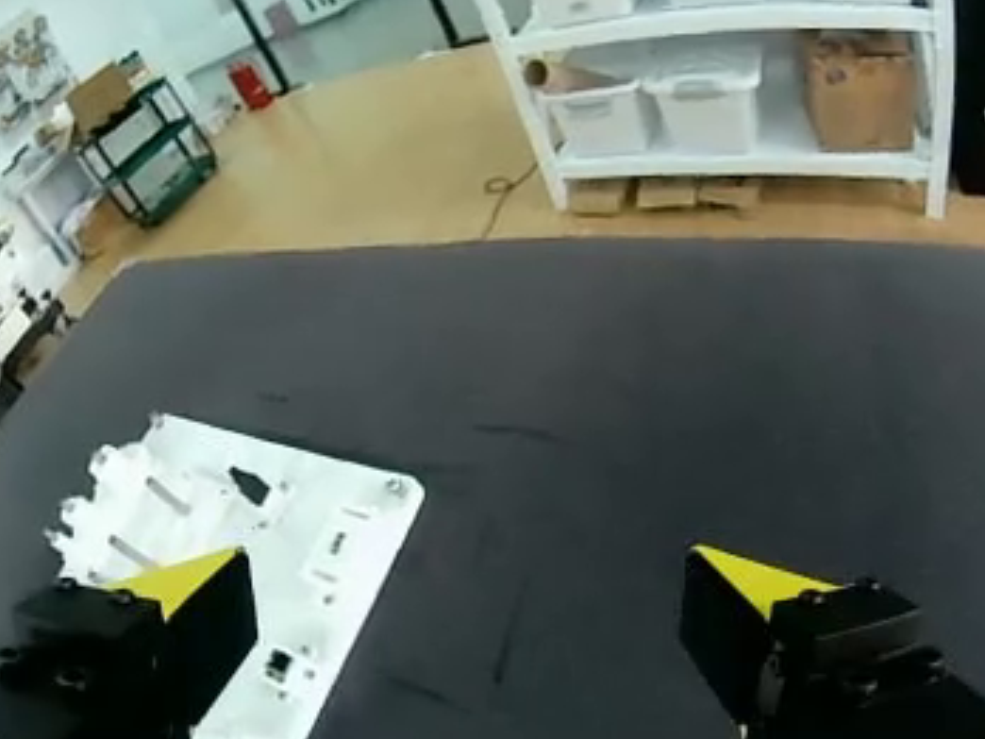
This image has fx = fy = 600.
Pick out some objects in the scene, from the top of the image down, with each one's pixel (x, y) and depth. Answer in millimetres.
- brown cardboard box: [859, 86]; 1103 mm
- brown cardboard box: [106, 92]; 2752 mm
- white plastic bin: [706, 97]; 1278 mm
- white plastic bin: [604, 120]; 1455 mm
- brown cardboard box: [652, 193]; 1567 mm
- brown cardboard box: [734, 193]; 1438 mm
- brown cardboard box: [607, 196]; 1617 mm

